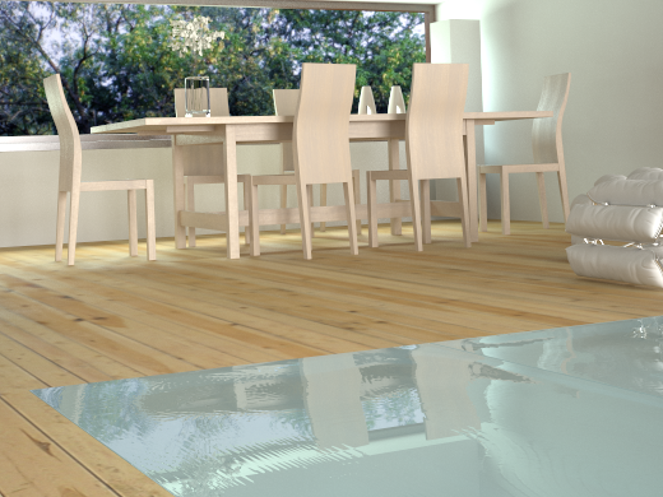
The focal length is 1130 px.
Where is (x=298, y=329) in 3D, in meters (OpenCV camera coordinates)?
(-0.10, 0.24, 3.47)

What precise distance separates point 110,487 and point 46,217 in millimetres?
5998

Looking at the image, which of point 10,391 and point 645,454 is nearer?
point 645,454

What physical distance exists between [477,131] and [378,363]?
19.9 feet

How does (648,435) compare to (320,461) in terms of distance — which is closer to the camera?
(320,461)

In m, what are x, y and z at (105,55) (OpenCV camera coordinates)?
(-1.66, -1.42, 8.15)

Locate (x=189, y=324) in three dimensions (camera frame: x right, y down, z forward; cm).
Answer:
(-46, 24, 364)

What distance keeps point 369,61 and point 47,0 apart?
2689 mm

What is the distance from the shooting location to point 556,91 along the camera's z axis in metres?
7.39

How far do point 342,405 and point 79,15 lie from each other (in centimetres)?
628

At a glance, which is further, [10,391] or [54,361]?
[54,361]

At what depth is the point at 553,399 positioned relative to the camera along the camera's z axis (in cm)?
241

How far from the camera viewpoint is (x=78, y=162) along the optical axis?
5923mm

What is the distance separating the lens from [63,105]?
19.2ft

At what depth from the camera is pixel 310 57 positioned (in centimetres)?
896

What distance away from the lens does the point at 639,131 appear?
7501 millimetres

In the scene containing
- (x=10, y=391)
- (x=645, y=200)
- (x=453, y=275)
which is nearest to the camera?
(x=10, y=391)

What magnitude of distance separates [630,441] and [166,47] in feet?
22.4

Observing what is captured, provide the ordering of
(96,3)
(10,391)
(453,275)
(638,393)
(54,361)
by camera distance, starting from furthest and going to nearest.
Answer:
(96,3) > (453,275) > (54,361) > (10,391) > (638,393)

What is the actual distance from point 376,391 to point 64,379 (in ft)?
2.58

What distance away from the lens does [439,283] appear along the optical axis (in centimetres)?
459

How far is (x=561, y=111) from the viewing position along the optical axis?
23.8 ft

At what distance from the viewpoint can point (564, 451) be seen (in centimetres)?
199
